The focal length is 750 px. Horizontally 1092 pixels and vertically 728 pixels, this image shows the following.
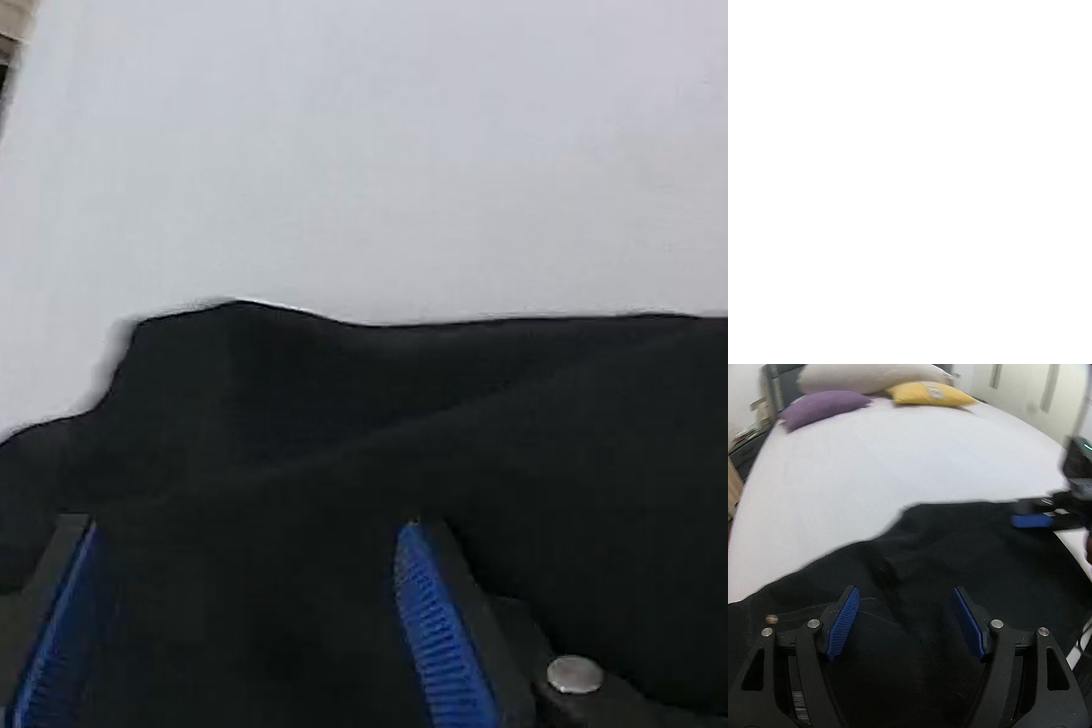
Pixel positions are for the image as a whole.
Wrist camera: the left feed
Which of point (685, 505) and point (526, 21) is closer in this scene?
point (685, 505)

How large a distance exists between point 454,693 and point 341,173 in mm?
151

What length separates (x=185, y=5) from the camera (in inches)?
12.59

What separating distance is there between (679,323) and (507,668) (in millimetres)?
69

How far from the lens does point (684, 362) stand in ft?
0.368

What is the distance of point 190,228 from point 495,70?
0.128 metres

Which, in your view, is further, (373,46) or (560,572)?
(373,46)

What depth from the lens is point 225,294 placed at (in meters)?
0.231

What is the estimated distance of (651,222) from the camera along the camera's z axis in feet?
0.450

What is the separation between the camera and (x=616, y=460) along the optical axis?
0.115m

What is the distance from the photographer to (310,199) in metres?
0.213

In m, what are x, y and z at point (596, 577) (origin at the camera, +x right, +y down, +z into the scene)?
(0.037, 0.033, 0.112)

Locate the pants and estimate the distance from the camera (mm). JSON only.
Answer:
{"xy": [551, 466], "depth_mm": 122}

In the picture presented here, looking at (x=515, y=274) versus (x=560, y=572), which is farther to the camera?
(x=515, y=274)

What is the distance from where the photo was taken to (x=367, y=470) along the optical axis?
0.487 feet

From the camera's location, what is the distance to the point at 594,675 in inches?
3.30

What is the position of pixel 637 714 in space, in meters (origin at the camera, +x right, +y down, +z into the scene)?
(0.032, 0.040, 0.076)

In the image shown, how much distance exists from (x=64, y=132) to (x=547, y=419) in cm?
36.5
